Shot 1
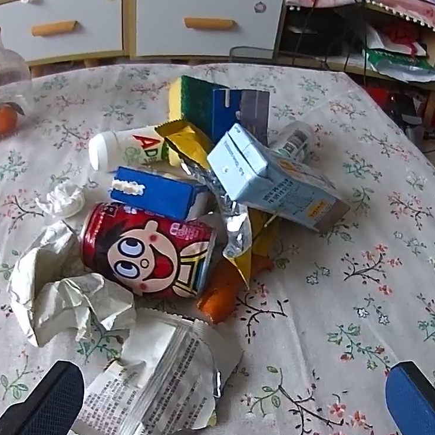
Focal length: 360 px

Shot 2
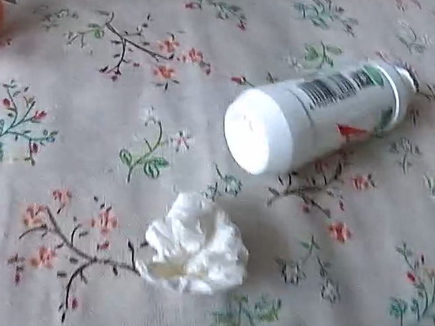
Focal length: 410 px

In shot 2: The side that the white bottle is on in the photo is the right.
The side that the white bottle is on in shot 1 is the left.
